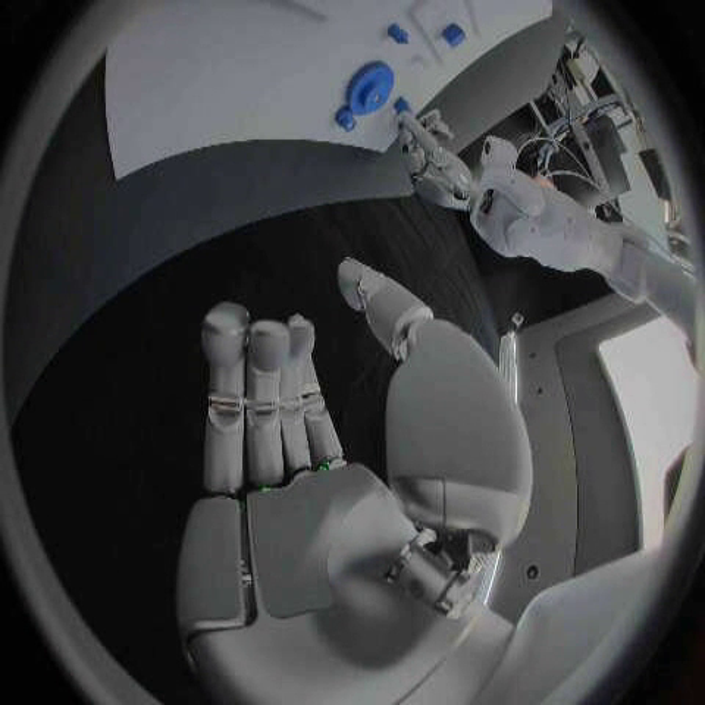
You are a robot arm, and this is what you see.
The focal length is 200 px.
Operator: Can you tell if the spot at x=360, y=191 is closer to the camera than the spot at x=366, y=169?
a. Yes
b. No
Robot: b. No
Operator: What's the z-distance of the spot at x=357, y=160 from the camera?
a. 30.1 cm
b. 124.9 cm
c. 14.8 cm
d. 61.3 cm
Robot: a. 30.1 cm
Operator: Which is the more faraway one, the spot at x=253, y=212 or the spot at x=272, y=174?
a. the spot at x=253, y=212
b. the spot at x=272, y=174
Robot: a. the spot at x=253, y=212
